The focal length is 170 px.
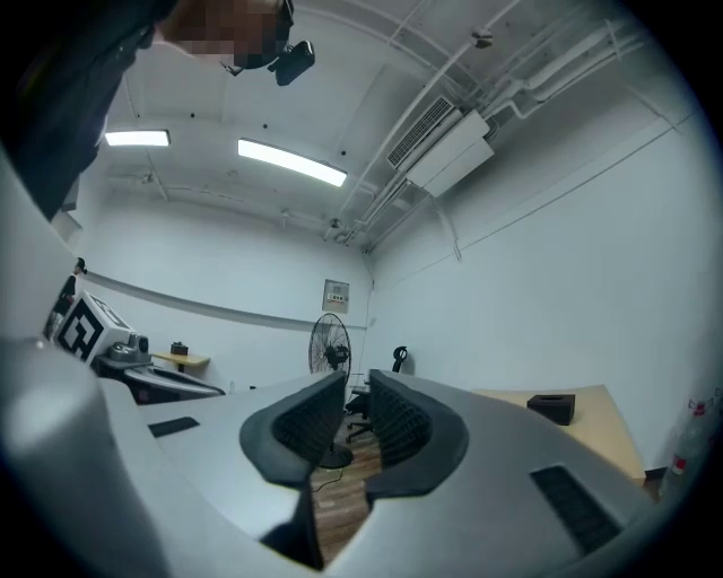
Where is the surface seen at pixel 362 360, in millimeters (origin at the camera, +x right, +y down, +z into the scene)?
(33, 1223, 2695)

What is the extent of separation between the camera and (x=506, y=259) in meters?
1.213

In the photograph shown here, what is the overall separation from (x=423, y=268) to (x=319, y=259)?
1.685 meters

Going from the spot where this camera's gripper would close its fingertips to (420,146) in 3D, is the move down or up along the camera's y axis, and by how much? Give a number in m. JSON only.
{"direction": "up", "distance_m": 1.428}

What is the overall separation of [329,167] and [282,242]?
1.518 meters

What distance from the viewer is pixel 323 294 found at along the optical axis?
2.714m

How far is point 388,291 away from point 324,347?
150.0cm

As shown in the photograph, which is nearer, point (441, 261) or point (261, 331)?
point (441, 261)

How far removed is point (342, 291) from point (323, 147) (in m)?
2.148

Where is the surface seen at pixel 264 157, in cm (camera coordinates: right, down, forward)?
(-95.1, -129.7, 133.5)

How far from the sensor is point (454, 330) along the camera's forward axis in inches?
61.83

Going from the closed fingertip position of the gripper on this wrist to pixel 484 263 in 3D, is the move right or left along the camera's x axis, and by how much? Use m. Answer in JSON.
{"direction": "right", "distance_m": 1.183}

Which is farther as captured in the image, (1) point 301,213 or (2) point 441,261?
(1) point 301,213

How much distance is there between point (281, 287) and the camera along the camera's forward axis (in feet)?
7.924

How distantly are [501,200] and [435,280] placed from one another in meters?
1.108

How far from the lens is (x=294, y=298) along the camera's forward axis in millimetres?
2463

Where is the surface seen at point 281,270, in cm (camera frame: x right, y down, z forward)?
(-119.9, -25.5, 248.0)

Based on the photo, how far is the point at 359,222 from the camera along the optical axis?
2633 mm

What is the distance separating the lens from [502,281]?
1.229 meters

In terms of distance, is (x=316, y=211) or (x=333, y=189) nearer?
(x=333, y=189)

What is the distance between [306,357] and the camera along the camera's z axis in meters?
2.368

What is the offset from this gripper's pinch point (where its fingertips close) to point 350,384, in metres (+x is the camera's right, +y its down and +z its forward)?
(-0.141, 1.497, 2.389)

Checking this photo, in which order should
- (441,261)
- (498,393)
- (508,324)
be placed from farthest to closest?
1. (441,261)
2. (508,324)
3. (498,393)

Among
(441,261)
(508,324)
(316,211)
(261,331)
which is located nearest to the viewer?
(508,324)

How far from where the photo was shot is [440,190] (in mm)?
1728

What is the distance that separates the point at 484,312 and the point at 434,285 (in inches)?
26.69

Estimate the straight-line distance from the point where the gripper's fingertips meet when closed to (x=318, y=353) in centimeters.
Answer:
165.9
